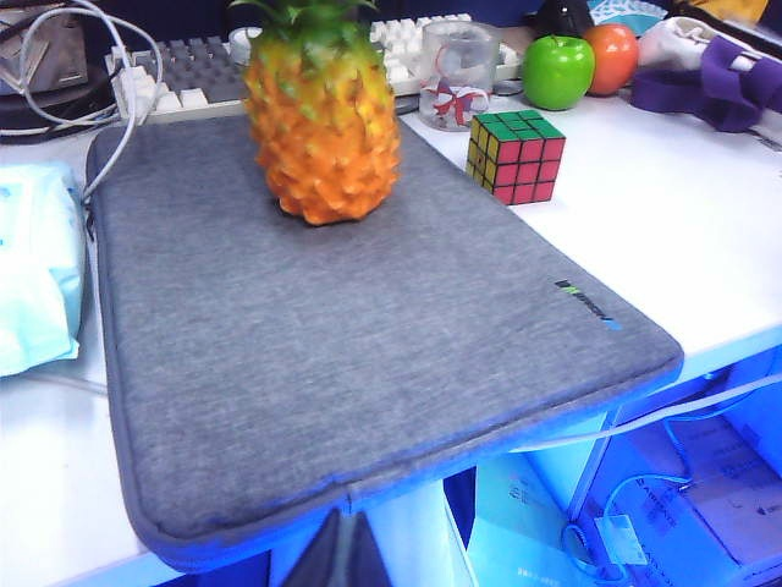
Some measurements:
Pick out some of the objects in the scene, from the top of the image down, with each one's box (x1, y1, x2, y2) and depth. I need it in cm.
1. pineapple: [233, 0, 400, 225], 32.7 cm
2. keyboard: [104, 13, 521, 124], 54.2 cm
3. clear plastic cup: [418, 21, 500, 131], 53.3 cm
4. red apple: [583, 23, 639, 95], 63.0 cm
5. green apple: [522, 35, 595, 110], 59.8 cm
6. purple strap: [630, 37, 782, 132], 55.7 cm
7. rubik's cube: [467, 110, 566, 205], 43.1 cm
8. gray laptop sleeve: [93, 116, 682, 572], 26.4 cm
9. white tissue pack: [0, 163, 86, 377], 30.6 cm
10. white cable: [20, 371, 108, 396], 29.1 cm
11. white cable: [511, 373, 782, 452], 36.5 cm
12. cardboard box: [579, 417, 782, 587], 68.5 cm
13. cardboard box: [468, 454, 594, 587], 85.1 cm

